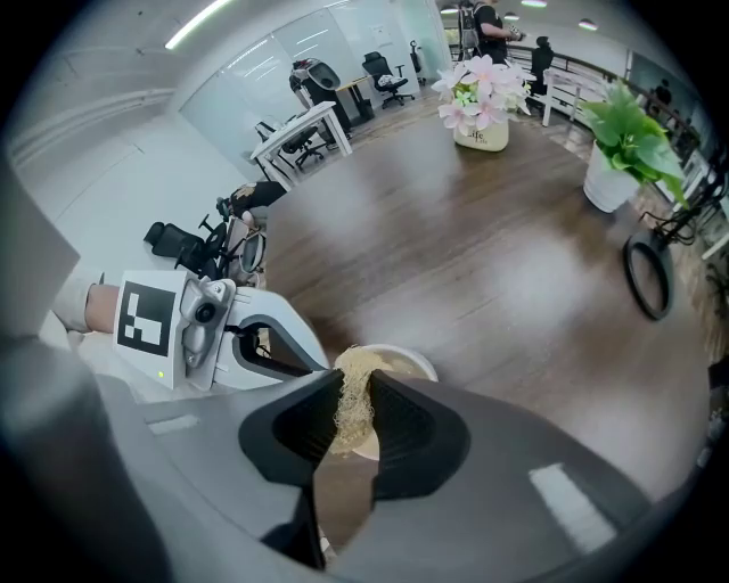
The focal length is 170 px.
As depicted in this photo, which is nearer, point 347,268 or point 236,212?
point 347,268

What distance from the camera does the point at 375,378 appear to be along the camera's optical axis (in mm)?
95

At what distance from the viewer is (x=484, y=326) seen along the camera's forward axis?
169 mm

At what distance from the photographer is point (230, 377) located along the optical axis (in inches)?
4.66

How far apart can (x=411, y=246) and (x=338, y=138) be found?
1.88 metres

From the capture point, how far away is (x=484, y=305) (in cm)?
17.7

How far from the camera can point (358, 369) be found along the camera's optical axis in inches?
3.93

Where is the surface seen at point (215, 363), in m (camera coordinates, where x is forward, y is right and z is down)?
(0.117, -0.128, 0.068)

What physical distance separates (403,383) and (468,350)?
0.13 meters

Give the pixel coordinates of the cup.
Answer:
(402, 362)

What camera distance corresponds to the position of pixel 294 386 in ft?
0.24

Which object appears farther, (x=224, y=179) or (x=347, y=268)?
(x=224, y=179)

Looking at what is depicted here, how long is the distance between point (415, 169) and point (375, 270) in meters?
0.25

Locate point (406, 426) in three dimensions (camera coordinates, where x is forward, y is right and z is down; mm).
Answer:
(66, 21, 65)

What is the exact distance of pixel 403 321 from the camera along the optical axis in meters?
0.21

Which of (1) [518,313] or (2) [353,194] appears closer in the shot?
(1) [518,313]

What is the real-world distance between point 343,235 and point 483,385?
0.992 ft

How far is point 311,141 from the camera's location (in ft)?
7.42
